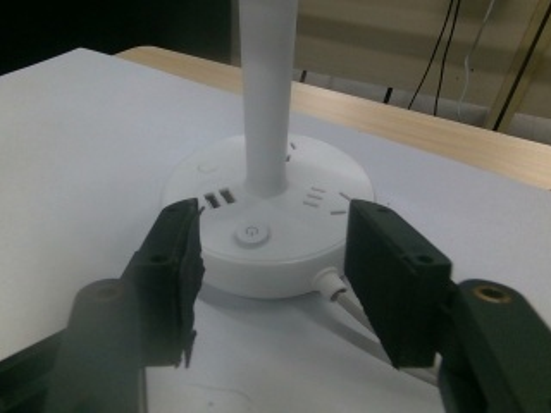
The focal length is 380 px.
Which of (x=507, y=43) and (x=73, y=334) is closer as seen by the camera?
(x=73, y=334)

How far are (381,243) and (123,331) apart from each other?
2.15 inches

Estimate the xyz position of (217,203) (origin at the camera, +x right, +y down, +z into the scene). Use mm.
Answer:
(-30, -1, 191)

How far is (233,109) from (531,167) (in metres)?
0.245

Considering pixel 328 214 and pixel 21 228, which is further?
pixel 21 228

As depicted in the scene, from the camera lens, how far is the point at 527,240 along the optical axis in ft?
0.714

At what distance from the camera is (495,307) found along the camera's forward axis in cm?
6.6

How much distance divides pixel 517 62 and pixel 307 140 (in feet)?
4.087

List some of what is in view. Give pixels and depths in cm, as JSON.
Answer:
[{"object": "power button", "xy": [252, 233], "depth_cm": 17.3}]

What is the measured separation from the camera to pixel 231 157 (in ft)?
0.730

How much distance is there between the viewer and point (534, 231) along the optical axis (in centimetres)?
22.3

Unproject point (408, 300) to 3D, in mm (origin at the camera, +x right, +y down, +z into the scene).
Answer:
(25, 18, 73)

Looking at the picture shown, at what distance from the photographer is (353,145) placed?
0.291 metres

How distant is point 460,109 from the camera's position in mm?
1341

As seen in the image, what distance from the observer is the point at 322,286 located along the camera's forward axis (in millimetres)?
166

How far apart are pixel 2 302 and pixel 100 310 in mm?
159

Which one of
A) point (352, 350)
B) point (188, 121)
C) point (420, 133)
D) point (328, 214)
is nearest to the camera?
point (352, 350)

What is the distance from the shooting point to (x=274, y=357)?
6.33 inches
